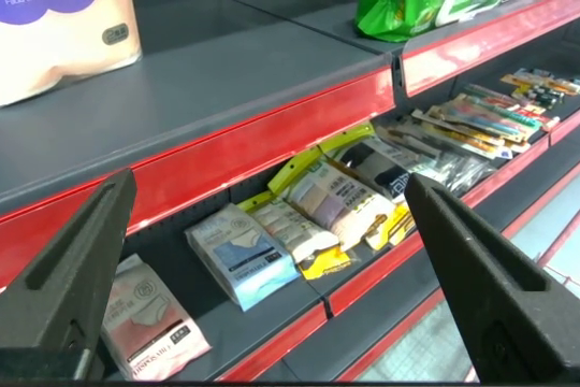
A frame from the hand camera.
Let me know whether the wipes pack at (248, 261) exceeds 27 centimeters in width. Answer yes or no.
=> no
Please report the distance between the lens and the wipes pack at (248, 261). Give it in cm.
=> 62.5 centimeters
